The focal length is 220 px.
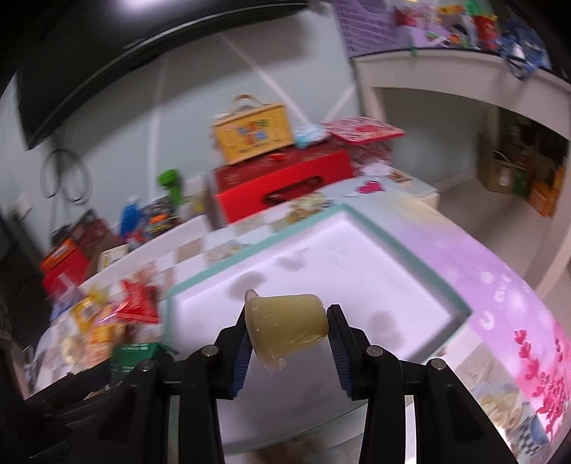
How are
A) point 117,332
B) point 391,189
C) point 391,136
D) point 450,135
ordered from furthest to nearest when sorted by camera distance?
1. point 450,135
2. point 391,136
3. point 391,189
4. point 117,332

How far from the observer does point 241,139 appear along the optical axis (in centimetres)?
53.0

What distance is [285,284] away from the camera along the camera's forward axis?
266 millimetres

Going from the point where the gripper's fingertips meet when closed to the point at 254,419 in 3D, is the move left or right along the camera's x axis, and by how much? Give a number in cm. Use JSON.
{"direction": "left", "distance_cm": 3.3}

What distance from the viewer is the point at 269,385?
0.180m

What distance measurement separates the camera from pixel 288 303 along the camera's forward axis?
0.114 metres

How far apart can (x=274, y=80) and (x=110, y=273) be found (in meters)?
0.705

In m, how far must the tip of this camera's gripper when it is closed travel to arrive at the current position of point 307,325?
0.025

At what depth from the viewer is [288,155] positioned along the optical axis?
537 millimetres

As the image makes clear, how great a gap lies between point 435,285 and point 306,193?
378 millimetres

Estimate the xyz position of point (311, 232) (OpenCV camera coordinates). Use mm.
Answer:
(33, -28, 312)

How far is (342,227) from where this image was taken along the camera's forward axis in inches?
12.30

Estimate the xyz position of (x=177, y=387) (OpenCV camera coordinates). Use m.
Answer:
(-0.041, 0.050, 0.062)

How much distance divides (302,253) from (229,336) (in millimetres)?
215

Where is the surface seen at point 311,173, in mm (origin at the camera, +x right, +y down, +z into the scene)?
(52, -182, 485)

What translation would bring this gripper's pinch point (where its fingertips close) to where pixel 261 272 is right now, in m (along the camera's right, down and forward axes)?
(-0.038, -0.009, 0.164)

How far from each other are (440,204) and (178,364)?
1322 millimetres

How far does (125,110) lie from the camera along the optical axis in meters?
0.420

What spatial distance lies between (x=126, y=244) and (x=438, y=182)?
147.5 centimetres

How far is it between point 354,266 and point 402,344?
113 mm

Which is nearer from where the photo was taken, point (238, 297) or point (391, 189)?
point (238, 297)

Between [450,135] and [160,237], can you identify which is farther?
[450,135]

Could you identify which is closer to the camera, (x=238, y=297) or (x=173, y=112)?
(x=238, y=297)

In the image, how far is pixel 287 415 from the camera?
15.4 centimetres

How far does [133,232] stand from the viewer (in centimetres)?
54.9

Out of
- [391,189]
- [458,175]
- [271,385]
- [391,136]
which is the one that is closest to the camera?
[271,385]

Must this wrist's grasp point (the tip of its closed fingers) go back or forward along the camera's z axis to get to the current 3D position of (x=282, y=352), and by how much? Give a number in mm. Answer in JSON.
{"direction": "back", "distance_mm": 24}
